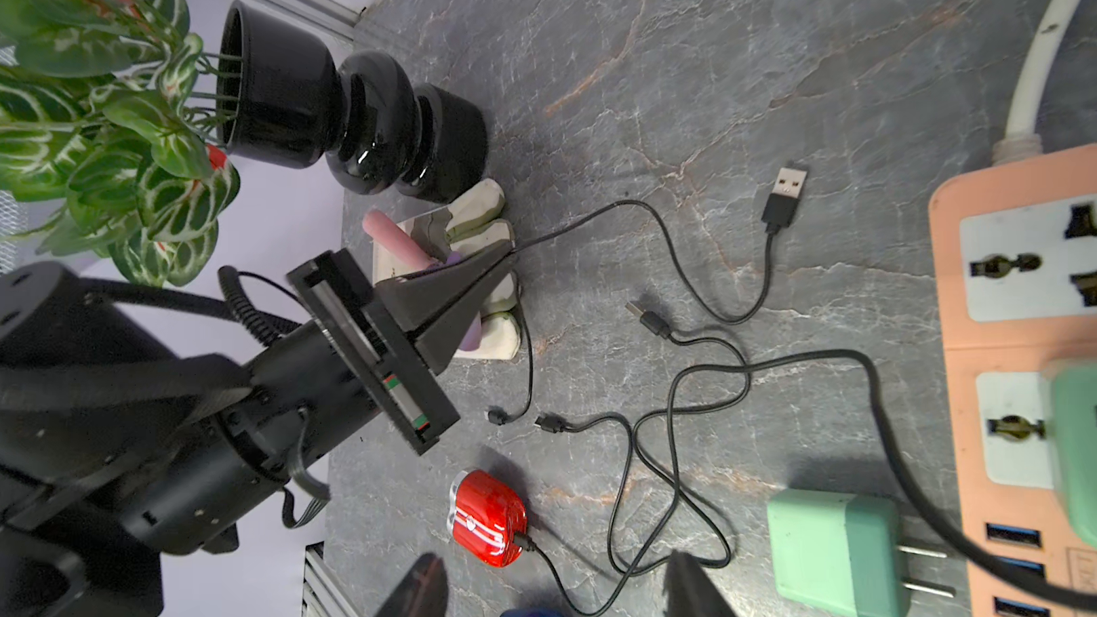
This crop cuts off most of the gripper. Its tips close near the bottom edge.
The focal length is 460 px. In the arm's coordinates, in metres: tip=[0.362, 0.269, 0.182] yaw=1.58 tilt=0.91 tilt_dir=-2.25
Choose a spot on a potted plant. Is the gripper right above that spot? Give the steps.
Potted plant: pixel (93, 126)
Going straight down, the gripper lands at: (807, 457)
Error right in the image ≈ -0.243 m
Error up in the image ≈ 0.146 m
Image right, in the arm's axes = (cos(yaw), sin(yaw)) = (cos(1.58), sin(1.58)) = (-0.009, 1.000)
Image up, in the arm's axes = (-sin(yaw), cos(yaw)) = (-1.000, -0.009)
Move = error right * image right + error up * image up = -0.243 * (-0.009, 1.000) + 0.146 * (-1.000, -0.009) = (-0.144, -0.244) m
Target = tip + move = (0.362, 0.269) + (-0.144, -0.244) = (0.218, 0.025) m
Distance to move = sqrt((-0.144)^2 + (-0.244)^2) = 0.283 m
Lined up (within 0.02 m)? 0.283 >= 0.02, so no
